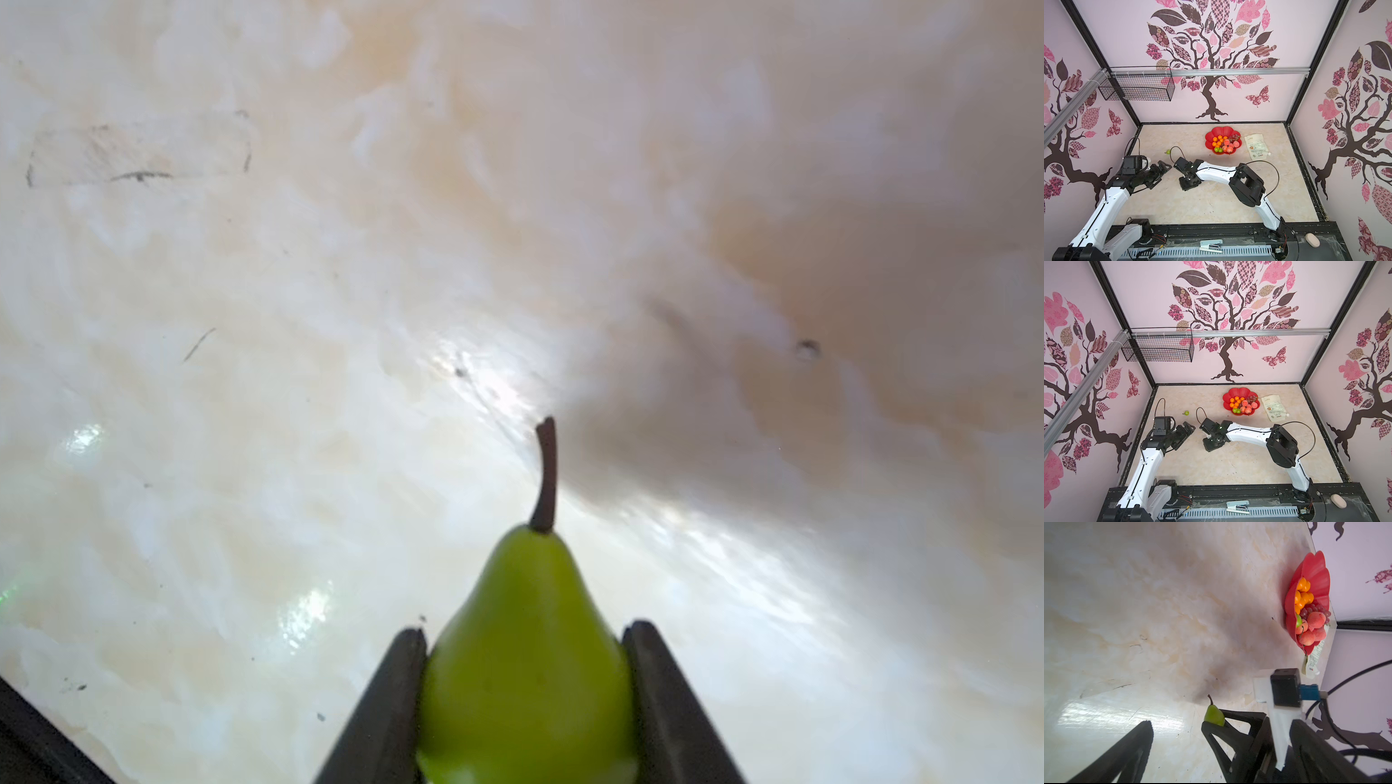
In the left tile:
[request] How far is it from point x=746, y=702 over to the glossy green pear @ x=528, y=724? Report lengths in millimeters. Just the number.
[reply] 72
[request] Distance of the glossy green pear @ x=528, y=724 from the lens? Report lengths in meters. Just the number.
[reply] 0.078
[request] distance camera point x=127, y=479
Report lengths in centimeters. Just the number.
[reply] 17.0
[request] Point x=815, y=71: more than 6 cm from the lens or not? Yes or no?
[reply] yes
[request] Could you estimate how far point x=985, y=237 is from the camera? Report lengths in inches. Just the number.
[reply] 3.6
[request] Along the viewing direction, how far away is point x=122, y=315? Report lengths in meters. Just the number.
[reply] 0.152
